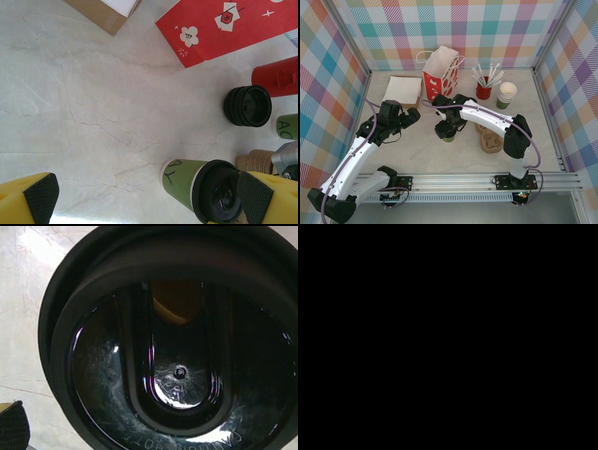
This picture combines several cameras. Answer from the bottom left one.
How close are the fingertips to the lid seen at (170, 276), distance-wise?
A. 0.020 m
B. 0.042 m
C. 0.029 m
B.
